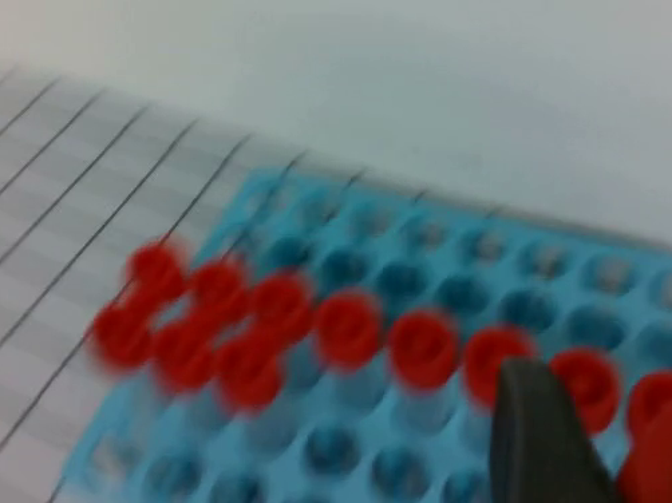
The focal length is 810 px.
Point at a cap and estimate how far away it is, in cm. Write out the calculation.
Pixel: (423, 339)
Endpoints: (390, 350), (458, 350)
Apparent size = 458 - 390 = 68 px
Actual size: about 2.9 cm
Distance from the camera = focal length * actual size / apparent size = 810 * 2.9 / 68 = 34.5 cm
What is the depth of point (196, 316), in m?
0.37
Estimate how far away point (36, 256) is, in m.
0.54
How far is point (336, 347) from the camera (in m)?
0.35
